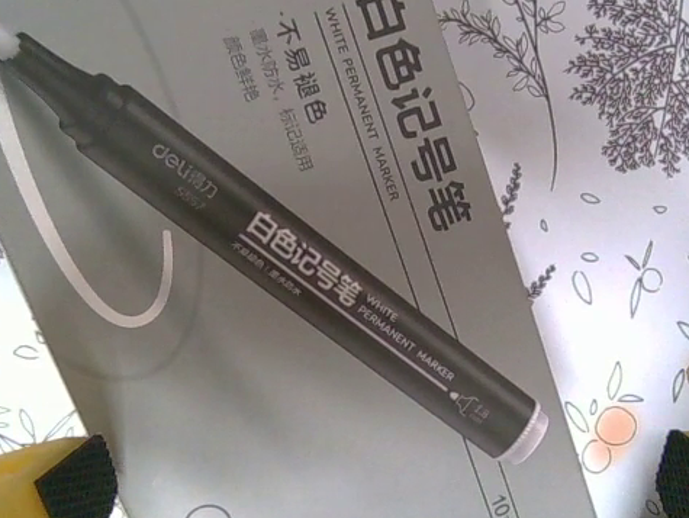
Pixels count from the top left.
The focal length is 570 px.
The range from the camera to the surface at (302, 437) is ten centimetres.
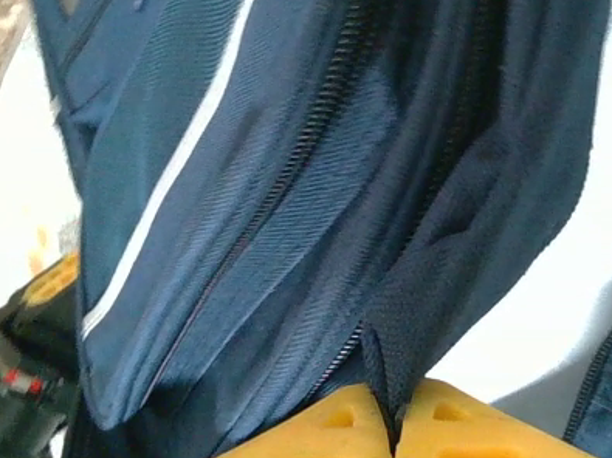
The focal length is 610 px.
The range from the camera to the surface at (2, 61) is sixty-five centimetres.
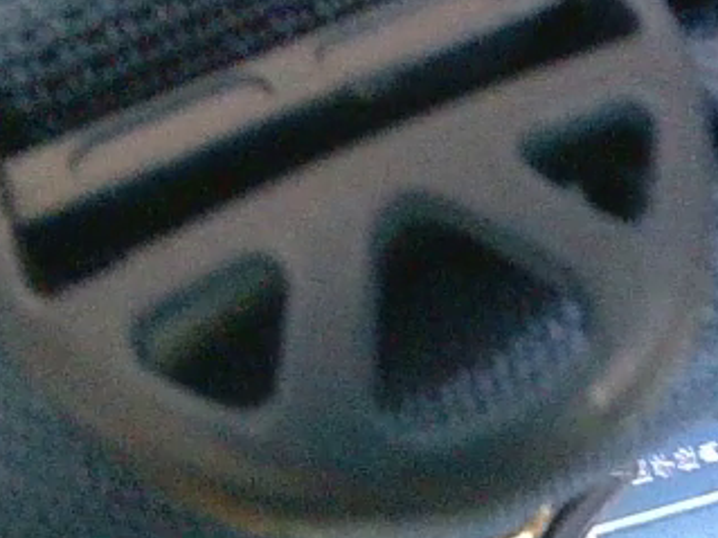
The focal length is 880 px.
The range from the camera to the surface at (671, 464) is seventeen centimetres.
